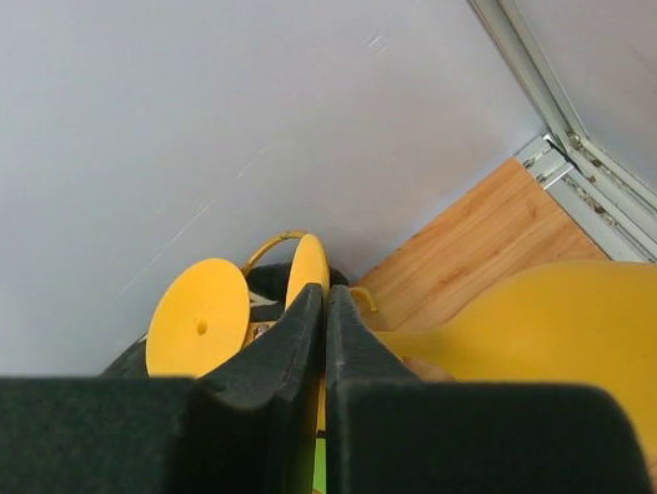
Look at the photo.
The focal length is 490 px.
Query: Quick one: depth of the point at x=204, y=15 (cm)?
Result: 40.9 centimetres
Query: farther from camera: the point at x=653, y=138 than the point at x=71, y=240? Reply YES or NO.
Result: NO
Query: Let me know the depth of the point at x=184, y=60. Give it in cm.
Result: 43.0 centimetres
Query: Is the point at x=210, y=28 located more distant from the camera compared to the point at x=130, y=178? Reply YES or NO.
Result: NO
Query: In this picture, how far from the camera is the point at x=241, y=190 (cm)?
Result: 53.9 centimetres
